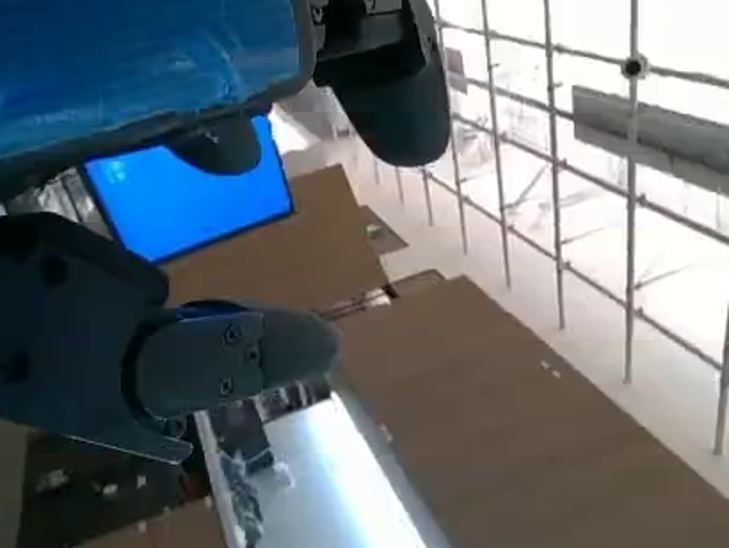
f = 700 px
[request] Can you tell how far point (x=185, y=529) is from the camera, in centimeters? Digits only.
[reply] 270.3
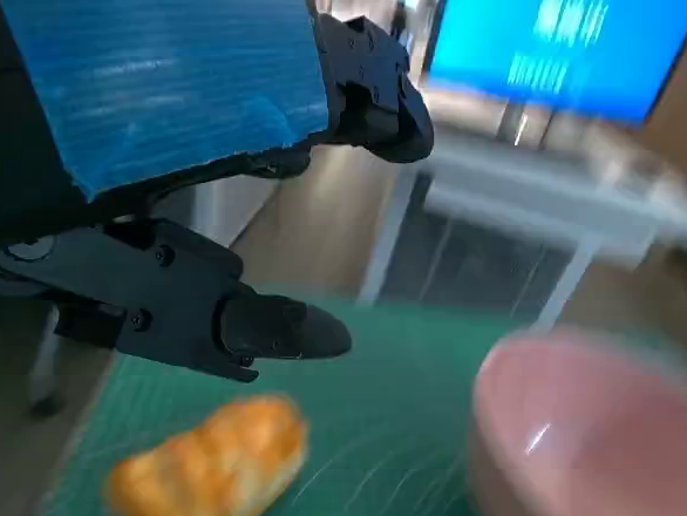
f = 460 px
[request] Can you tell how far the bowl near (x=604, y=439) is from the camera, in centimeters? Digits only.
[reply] 32.0
